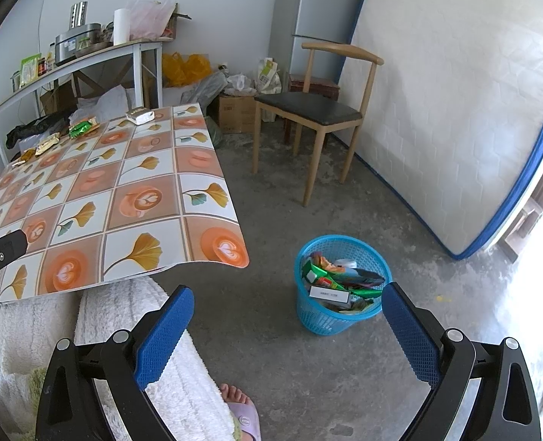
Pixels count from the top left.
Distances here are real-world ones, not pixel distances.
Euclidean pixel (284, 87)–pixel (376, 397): 76.8 in.
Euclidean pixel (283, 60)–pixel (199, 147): 64.5 in.
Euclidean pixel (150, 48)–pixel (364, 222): 56.2 in.
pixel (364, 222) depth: 39.4 in.
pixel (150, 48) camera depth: 34.2 in.
